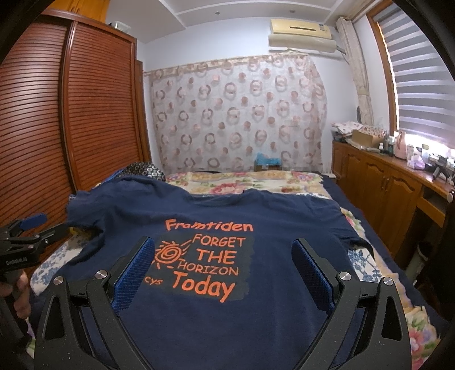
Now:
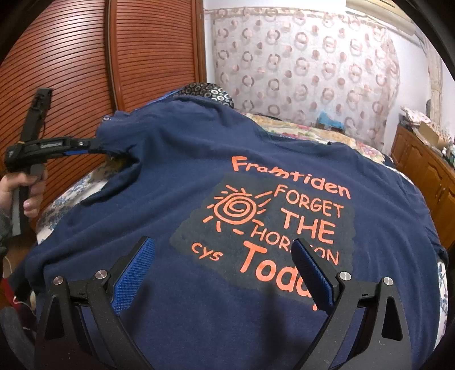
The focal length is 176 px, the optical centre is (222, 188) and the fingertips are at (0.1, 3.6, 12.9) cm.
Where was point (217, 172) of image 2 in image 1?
[156, 233]
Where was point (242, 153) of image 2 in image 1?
[173, 216]
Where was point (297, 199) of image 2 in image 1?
[209, 241]
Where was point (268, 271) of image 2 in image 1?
[189, 285]
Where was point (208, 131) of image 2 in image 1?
[148, 203]
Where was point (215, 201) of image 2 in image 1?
[156, 252]
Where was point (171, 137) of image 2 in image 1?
[123, 212]
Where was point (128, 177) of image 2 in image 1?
[97, 243]
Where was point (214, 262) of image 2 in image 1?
[158, 285]
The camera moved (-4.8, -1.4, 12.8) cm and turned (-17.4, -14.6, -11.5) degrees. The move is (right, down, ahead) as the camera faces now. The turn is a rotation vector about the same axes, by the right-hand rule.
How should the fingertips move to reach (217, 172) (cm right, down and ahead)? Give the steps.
Same point in image 1: (156, 233)
Lens distortion: too large to triangulate
Depth ≈ 27.1 cm
Right of the camera = (x - centre x) * depth / focal length = (217 - 222) * 27.1 / 176 = -0.8 cm
Down from the camera = (y - centre y) * depth / focal length = (172 - 188) * 27.1 / 176 = -2.5 cm
Offset = (right, down, depth) - fingertips = (-0.8, -2.5, 27.1) - (0.1, 3.6, 12.9) = (-0.9, -6.1, 14.2) cm
Between the fingers? no
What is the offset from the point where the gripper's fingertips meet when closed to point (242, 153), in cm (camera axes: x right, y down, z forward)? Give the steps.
Same point in image 1: (173, 216)
Lens distortion: too large to triangulate
Depth ≈ 30.4 cm
Right of the camera ≈ 3.6 cm
Down from the camera ≈ -6.2 cm
Offset = (right, down, depth) - fingertips = (3.6, -6.2, 30.4) - (0.1, 3.6, 12.9) = (3.5, -9.8, 17.5) cm
Between the fingers? no
